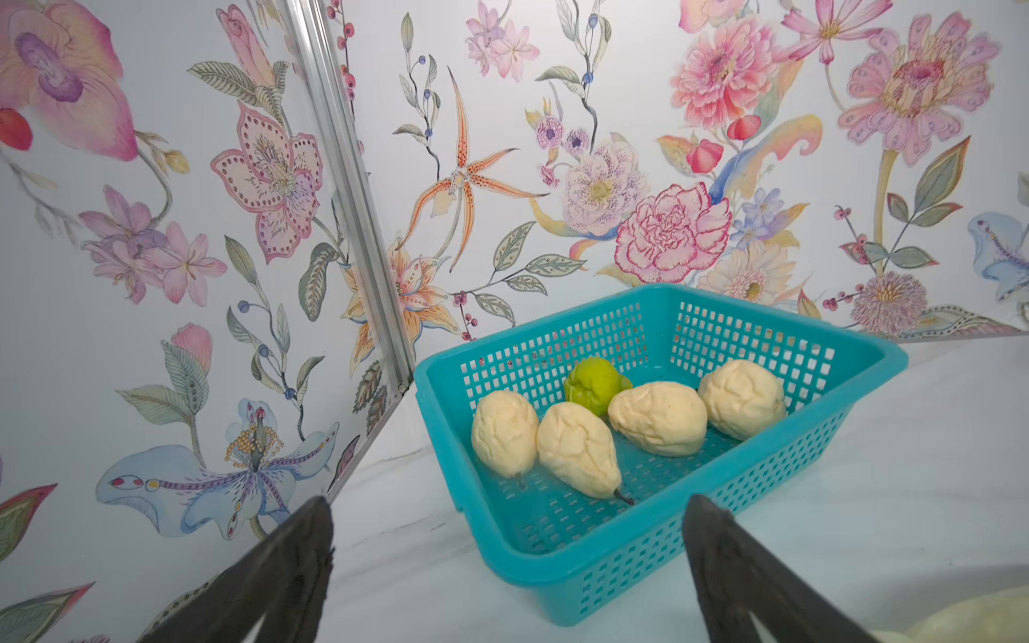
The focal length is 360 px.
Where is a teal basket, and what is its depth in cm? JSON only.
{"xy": [602, 552], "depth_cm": 17.2}
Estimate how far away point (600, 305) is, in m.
0.455
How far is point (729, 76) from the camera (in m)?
0.443
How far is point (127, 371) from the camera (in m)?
0.277
